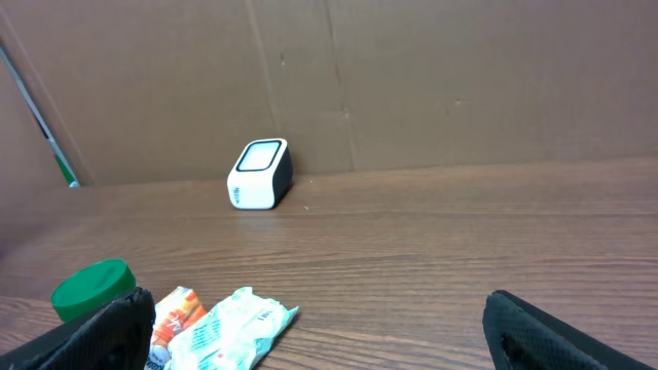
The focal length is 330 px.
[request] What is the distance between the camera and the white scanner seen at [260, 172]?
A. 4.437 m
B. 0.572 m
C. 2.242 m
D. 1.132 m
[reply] B
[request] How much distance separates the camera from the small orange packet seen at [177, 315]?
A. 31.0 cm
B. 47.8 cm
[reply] A
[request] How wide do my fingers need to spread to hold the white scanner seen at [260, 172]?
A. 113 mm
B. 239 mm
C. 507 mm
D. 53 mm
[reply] A
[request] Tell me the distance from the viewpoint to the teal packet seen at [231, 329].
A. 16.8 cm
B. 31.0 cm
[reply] B
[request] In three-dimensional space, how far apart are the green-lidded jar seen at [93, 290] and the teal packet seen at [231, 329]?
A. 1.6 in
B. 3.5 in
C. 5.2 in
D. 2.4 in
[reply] C
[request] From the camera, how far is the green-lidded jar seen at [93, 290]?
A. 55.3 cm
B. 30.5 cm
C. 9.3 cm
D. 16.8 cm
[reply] B
